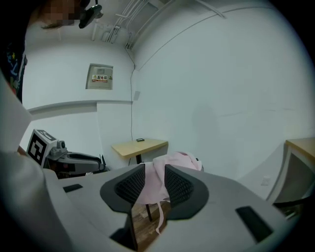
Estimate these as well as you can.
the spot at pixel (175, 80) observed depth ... 0.780 m
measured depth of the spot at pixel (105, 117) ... 1.102 m
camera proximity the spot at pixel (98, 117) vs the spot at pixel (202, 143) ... the spot at pixel (202, 143)
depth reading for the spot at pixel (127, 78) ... 1.314 m
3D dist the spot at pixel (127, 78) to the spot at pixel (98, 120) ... 1.009 m
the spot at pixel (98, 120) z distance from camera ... 1.032 m
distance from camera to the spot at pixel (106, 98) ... 1.086 m
